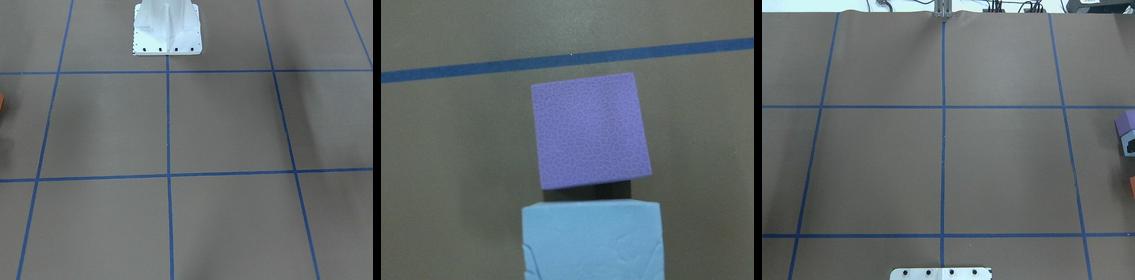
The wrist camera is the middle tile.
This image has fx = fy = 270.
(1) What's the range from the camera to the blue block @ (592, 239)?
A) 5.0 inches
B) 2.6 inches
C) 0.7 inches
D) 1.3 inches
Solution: A)
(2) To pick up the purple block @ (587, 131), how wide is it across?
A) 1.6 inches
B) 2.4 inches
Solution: B)
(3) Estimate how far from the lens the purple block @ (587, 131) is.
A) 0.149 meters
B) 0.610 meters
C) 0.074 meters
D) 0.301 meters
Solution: A)
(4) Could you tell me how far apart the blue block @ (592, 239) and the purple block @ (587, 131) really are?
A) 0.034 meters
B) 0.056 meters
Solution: B)
